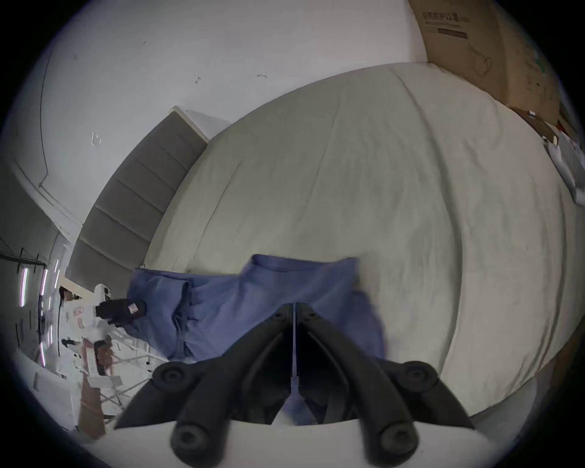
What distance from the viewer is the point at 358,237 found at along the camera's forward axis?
8.08 inches

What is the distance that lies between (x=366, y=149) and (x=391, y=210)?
0.454 ft

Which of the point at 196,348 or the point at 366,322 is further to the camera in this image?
the point at 196,348

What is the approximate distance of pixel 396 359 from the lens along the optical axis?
121mm

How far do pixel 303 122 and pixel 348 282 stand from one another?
17.80 inches

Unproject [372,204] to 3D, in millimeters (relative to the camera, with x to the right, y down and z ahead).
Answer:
(108, -40, 217)

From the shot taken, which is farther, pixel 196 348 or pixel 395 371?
pixel 196 348

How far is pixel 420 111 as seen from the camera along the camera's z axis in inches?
9.92

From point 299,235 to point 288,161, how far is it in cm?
19.5

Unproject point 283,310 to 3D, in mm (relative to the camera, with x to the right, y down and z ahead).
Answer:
(-5, 45, 97)

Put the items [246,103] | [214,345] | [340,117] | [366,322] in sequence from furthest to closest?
[246,103]
[340,117]
[214,345]
[366,322]

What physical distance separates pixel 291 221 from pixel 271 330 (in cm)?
20.6

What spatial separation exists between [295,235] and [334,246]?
63 mm

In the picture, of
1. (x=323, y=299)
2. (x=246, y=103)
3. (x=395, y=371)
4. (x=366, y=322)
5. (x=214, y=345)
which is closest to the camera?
(x=395, y=371)

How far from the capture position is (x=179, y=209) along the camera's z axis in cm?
59.3

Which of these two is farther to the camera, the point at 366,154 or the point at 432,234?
the point at 366,154

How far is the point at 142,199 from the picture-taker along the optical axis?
620mm

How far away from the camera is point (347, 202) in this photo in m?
0.237

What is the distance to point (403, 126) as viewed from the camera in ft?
0.831

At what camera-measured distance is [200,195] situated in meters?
0.520

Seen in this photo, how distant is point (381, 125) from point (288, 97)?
2.005 feet

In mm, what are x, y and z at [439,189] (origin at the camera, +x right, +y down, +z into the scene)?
(199, -62, 175)

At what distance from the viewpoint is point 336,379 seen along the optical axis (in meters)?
0.052
